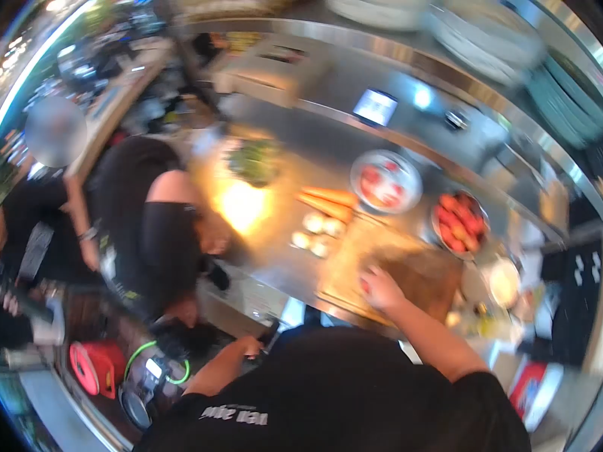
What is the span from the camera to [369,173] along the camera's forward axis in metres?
0.76

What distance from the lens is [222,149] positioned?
2.612 ft

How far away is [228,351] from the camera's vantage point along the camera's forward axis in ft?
1.97

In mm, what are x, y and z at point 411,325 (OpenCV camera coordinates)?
(259, 237, 471)

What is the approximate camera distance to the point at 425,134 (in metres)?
0.66

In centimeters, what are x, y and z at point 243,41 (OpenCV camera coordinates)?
(-22.6, -68.4, 64.3)

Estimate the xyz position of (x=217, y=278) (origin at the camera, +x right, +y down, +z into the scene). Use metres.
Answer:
(-0.561, 0.344, 1.449)

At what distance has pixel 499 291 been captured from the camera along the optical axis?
514 mm

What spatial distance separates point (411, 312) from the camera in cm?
49.5

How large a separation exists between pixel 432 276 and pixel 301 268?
441 mm

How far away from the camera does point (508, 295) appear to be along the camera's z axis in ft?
1.61

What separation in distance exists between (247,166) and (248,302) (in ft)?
3.25

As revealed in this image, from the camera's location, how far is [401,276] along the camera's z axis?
68.5 cm

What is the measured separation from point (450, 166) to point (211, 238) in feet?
2.56

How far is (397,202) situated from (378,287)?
1.004 ft

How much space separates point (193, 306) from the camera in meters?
0.67
